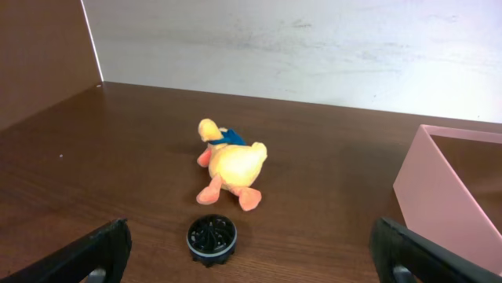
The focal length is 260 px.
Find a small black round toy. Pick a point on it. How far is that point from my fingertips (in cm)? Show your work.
Where the fingertips would meet: pixel (249, 232), depth ≈ 9.5 cm
Small black round toy: pixel (212, 236), depth ≈ 25.9 cm
Forward = object depth - fingertip depth = 25.9 - 9.5 = 16.4 cm
Right of the fingertips ≈ -4.0 cm
Down from the fingertips ≈ 6.2 cm
Total distance = √(forward² + right² + down²) = √(16.4² + (-4.0)² + 6.2²) = 18.0 cm
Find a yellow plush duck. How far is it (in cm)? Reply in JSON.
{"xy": [232, 159], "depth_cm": 32.3}
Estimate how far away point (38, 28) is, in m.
0.514
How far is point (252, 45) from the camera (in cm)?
56.6
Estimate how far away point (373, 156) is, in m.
0.429
